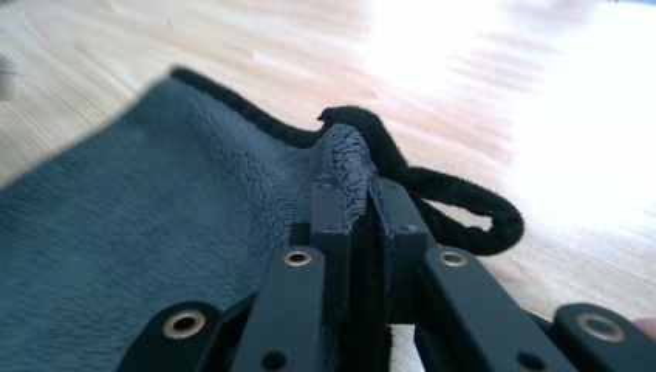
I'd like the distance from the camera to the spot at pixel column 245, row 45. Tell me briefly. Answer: 0.253 m or so.
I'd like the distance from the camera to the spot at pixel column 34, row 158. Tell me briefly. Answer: 0.192 m or so.
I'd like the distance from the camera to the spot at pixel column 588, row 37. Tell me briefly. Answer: 0.219 m or so.
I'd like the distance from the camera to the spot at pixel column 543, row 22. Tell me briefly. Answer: 0.236 m or so.
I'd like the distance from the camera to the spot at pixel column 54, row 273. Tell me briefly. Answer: 0.128 m or so.
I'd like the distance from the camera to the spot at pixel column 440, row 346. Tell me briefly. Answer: 0.064 m or so.
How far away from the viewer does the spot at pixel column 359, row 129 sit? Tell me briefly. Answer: Approximately 0.122 m.
